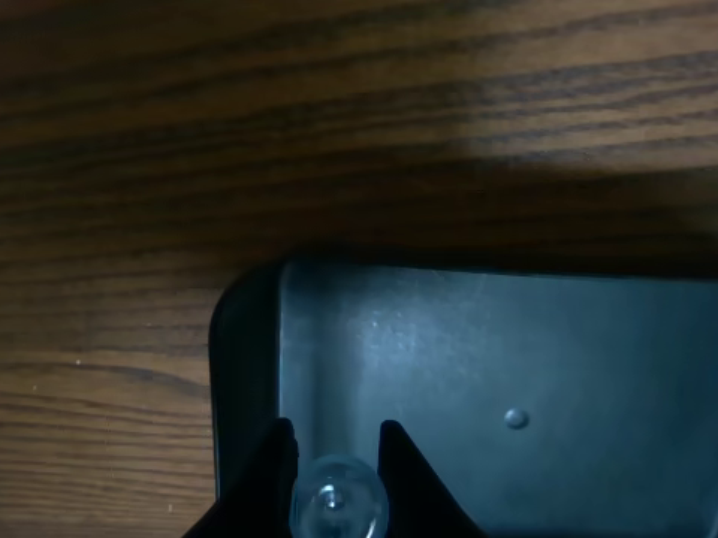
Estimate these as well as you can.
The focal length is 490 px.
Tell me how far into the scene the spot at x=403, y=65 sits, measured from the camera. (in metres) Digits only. 0.135
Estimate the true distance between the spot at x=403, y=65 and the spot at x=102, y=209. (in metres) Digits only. 0.098
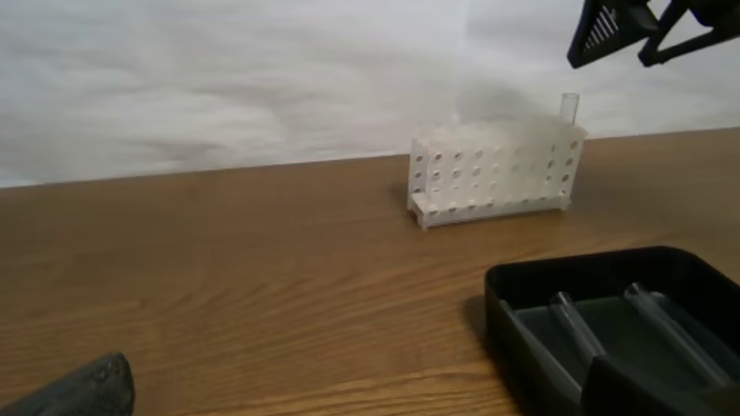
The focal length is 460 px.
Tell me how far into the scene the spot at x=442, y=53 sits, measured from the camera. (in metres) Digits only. 0.611
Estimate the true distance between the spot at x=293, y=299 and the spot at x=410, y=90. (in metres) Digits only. 0.354
